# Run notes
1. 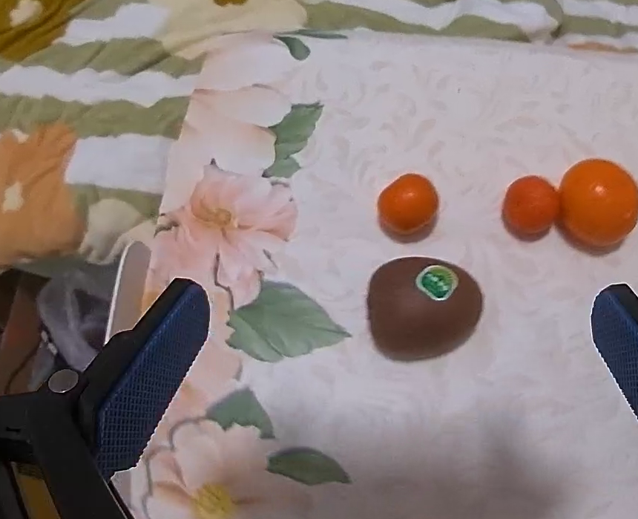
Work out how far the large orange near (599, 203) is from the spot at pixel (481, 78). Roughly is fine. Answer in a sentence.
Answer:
The 3D distance between the large orange near (599, 203) and the spot at pixel (481, 78) comes to 15 cm.
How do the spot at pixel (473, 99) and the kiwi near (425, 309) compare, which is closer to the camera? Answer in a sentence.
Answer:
Of the spot at pixel (473, 99) and the kiwi near (425, 309), the shallower in depth is the kiwi near (425, 309).
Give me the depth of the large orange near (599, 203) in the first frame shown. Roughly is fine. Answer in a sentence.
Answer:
In camera coordinates, the large orange near (599, 203) in the first frame shown has a depth of 23 cm.
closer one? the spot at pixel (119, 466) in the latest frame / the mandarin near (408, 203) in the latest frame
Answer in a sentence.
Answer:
Of the spot at pixel (119, 466) in the latest frame and the mandarin near (408, 203) in the latest frame, the one in front from the camera's view is the spot at pixel (119, 466) in the latest frame.
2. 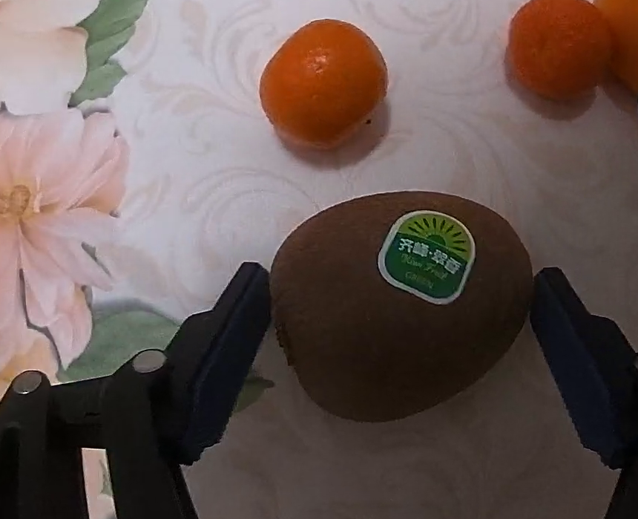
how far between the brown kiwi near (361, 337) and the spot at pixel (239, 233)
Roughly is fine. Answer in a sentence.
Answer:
The distance separating the brown kiwi near (361, 337) and the spot at pixel (239, 233) is roughly 6 cm.
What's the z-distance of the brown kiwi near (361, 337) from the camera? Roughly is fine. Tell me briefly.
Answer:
The brown kiwi near (361, 337) sits 9 cm from the camera.
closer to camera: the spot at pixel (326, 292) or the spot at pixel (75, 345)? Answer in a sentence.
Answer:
Looking at the spot at pixel (326, 292) and the spot at pixel (75, 345), the camera sits closer to the spot at pixel (326, 292).
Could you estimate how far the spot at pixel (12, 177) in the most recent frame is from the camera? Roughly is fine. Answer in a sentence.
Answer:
Along the camera's viewing axis, the spot at pixel (12, 177) in the most recent frame is 14 cm out.
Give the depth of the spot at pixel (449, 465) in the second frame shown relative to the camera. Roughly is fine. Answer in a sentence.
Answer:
The range from the camera to the spot at pixel (449, 465) in the second frame shown is 12 cm.
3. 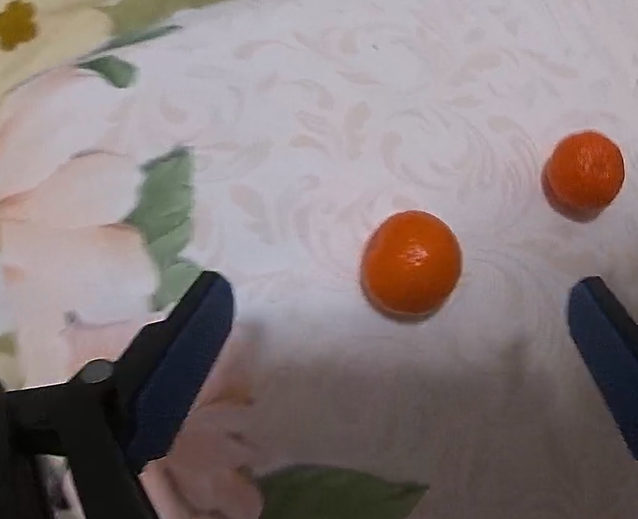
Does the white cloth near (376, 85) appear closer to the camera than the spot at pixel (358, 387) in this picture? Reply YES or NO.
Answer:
NO.
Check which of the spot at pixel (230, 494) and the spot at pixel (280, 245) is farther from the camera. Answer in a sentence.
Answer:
As for the spot at pixel (230, 494) and the spot at pixel (280, 245), the farther away is the spot at pixel (280, 245).
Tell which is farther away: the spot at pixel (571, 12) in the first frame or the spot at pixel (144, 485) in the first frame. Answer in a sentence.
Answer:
Of the spot at pixel (571, 12) in the first frame and the spot at pixel (144, 485) in the first frame, the more remote from the camera is the spot at pixel (571, 12) in the first frame.
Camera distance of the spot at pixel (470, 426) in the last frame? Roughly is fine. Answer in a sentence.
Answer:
The camera is separated from the spot at pixel (470, 426) in the last frame by 16 cm.
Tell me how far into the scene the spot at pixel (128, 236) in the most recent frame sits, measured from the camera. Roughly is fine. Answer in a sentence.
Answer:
The distance between the lens and the spot at pixel (128, 236) in the most recent frame is 18 cm.
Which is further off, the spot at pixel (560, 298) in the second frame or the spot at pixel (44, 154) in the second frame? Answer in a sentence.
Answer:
Checking the spot at pixel (560, 298) in the second frame against the spot at pixel (44, 154) in the second frame, the farther from the camera turns out to be the spot at pixel (44, 154) in the second frame.
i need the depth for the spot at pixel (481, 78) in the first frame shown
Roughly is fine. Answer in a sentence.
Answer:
The camera is separated from the spot at pixel (481, 78) in the first frame shown by 32 cm.
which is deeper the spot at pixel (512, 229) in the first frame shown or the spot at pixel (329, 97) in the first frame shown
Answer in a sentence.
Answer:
As for the spot at pixel (512, 229) in the first frame shown and the spot at pixel (329, 97) in the first frame shown, the farther away is the spot at pixel (329, 97) in the first frame shown.
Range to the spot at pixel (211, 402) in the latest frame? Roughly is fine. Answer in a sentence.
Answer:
The depth of the spot at pixel (211, 402) in the latest frame is 16 cm.
